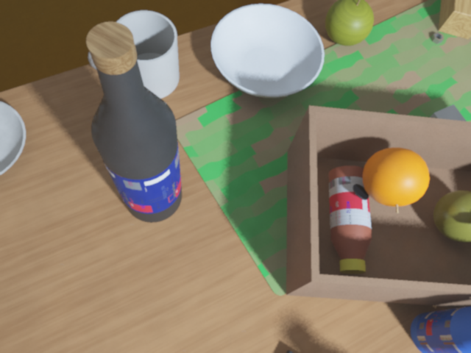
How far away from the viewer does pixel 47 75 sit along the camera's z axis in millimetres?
1432

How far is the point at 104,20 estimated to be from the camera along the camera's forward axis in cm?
154.4

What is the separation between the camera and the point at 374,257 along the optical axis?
533 millimetres

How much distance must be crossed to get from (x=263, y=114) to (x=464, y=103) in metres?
0.323

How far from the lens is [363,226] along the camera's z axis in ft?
1.627

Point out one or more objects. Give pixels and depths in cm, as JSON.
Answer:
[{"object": "bottle", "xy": [134, 128], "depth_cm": 33.1}]

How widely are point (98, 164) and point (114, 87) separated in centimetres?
28.4

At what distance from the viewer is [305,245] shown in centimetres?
43.1

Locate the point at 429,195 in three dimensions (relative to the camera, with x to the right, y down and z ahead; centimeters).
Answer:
(27.2, 2.7, 57.4)

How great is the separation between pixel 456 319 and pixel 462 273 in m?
0.133

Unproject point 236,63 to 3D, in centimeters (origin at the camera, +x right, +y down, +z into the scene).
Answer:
(0.2, -17.4, 62.7)

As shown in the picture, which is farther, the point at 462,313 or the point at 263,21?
the point at 263,21

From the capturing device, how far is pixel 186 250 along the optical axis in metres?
0.519

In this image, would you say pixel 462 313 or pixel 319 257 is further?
pixel 319 257

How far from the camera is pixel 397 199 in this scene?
0.470 meters

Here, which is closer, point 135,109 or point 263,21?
point 135,109

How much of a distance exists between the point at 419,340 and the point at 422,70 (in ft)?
1.361

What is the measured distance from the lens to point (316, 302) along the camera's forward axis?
0.510 meters
